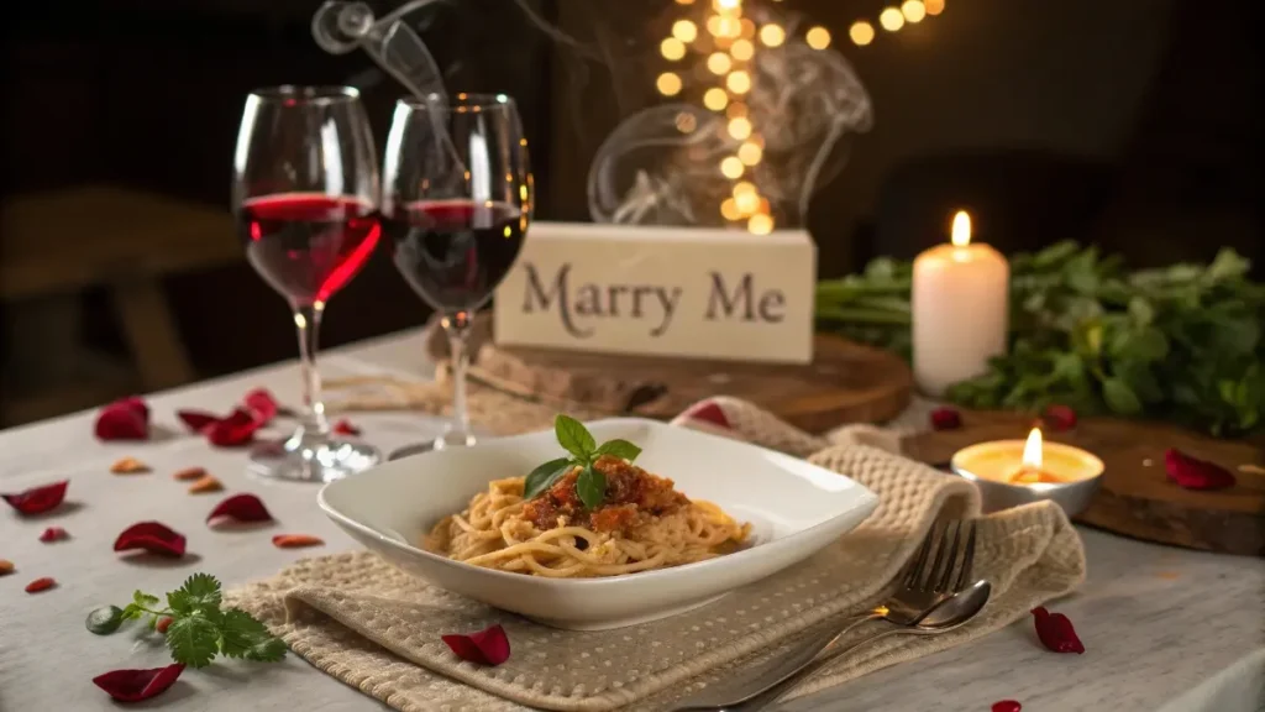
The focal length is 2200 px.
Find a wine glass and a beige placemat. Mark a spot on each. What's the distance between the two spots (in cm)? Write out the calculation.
Wine glass: at (305, 239), depth ≈ 119.5 cm
Beige placemat: at (691, 644), depth ≈ 95.3 cm
Difference in the image plane ≈ 27.7 cm
Depth difference = 119.5 − 95.3 = 24.2 cm
Straight-line distance = √(difference in the image plane² + depth difference²) = √(27.7² + 24.2²) = 36.8 cm
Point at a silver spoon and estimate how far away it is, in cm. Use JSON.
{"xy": [927, 626], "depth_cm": 98.1}
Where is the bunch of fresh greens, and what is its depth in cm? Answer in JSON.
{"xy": [197, 624], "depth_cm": 95.2}
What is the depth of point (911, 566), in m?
1.039
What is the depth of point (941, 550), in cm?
104.2
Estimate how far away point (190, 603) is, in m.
0.968
